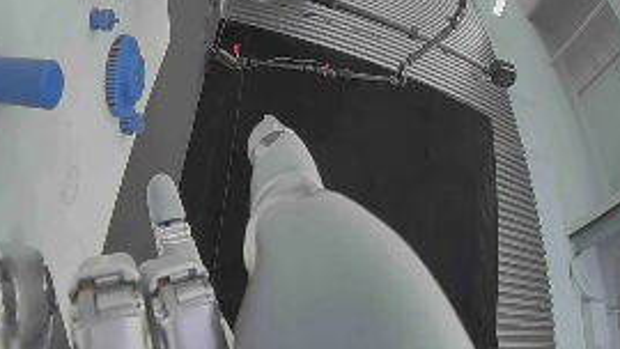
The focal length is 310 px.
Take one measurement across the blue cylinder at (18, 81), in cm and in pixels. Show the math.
Real size ≈ 1.5 cm
Opposite edges: (17, 104), (21, 58)
Size in the image = √((21 - 17)² + (104 - 58)²) = 46 px
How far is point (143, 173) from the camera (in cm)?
39.3
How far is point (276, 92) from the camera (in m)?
1.11
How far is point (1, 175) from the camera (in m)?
0.12
